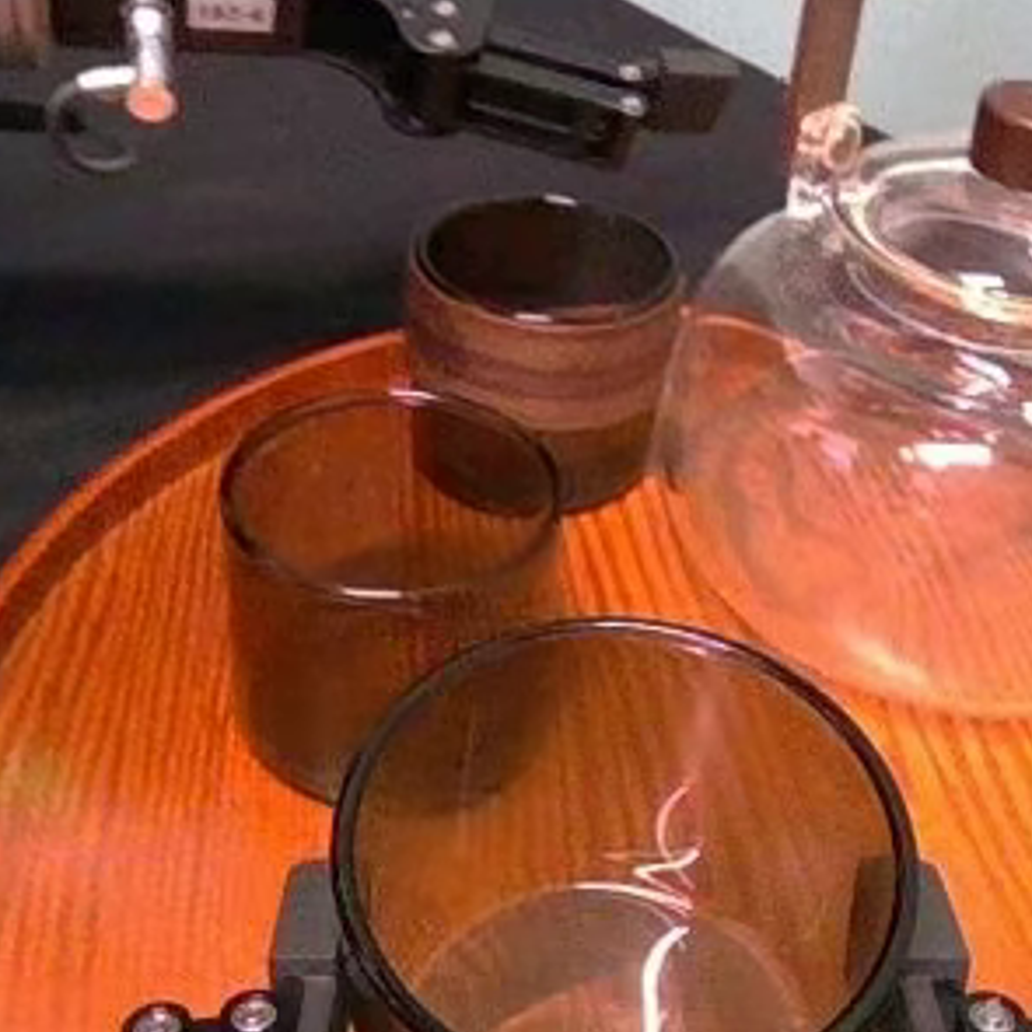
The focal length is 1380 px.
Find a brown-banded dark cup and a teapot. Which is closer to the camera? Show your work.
Brown-banded dark cup: at (592, 334), depth ~ 32.0 cm
Teapot: at (981, 446), depth ~ 27.5 cm
Depths: 27.5 < 32.0
Closer to the camera: teapot
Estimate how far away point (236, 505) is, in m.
0.262
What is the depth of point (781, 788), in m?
0.189
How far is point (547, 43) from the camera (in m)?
0.299
